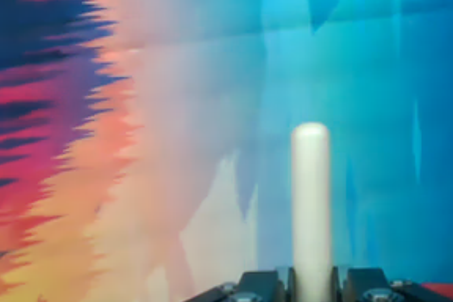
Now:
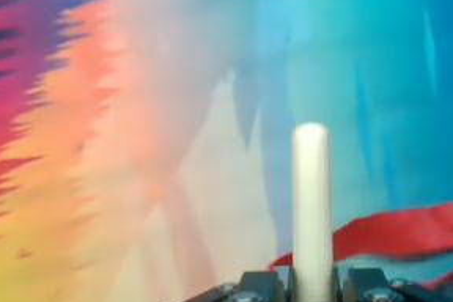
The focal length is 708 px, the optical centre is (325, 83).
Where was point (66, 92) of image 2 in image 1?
[90, 159]
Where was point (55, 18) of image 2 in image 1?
[86, 93]
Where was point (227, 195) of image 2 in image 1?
[223, 261]
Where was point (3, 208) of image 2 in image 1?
[27, 258]
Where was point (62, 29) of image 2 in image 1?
[90, 103]
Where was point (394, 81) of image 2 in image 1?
[381, 167]
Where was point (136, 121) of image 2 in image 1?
[148, 189]
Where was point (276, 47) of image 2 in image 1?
[277, 131]
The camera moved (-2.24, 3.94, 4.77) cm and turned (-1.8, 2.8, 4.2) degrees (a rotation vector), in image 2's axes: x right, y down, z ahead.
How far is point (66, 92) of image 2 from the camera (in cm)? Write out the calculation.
Same point in image 1: (90, 159)
Lens distortion: small
Without the rotation = (90, 159) rotated by (1.8, -2.8, -4.2) degrees = (57, 156)
Disparity in y = 156 − 92 = 64 px
Pixels from centre = 156 − 83 = 73 px
Depth = (focal length × move down − pixels from centre × move ahead) / disparity = (708 × 3.94 − 73 × 4.77) / 64 = (2789.52 − 348.21) / 64 = 2441.31 / 64 = 38.1 cm
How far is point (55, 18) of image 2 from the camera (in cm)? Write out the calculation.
Same point in image 1: (86, 93)
Lens distortion: small
Without the rotation = (86, 93) rotated by (1.8, -2.8, -4.2) degrees = (47, 90)
Disparity in y = 90 − 18 = 72 px
Pixels from centre = 90 − 83 = 7 px
Depth = (focal length × move down − pixels from centre × move ahead) / disparity = (708 × 3.94 − 7 × 4.77) / 72 = (2789.52 − 33.39) / 72 = 2756.13 / 72 = 38.3 cm
